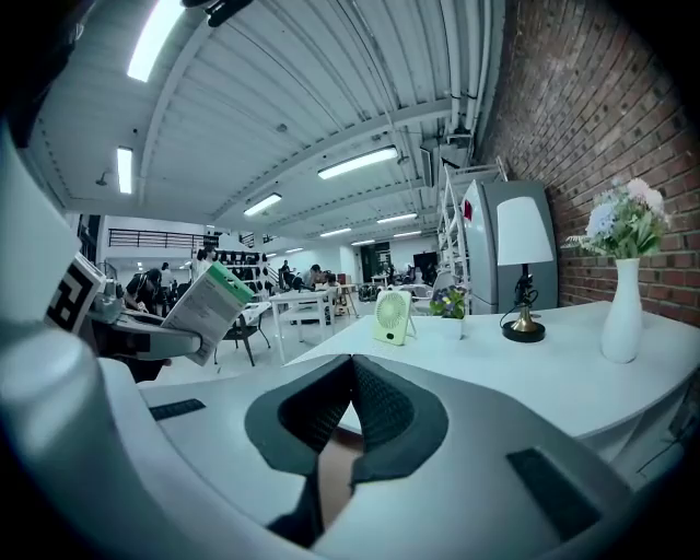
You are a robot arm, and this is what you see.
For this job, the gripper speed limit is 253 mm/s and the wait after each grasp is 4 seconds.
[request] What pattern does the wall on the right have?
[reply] Reddish-brown brickwork
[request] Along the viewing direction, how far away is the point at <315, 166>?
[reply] 8.5ft
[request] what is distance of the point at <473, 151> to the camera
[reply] 5.2ft
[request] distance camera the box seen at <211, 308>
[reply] 0.6ft
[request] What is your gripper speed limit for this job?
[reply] Your gripper speed limit is 253 mm/s.
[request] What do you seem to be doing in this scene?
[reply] You seem to be handling a green and white box near a white table, with another gripper holding it.
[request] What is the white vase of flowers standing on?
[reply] The white vase of flowers is standing on the white table.
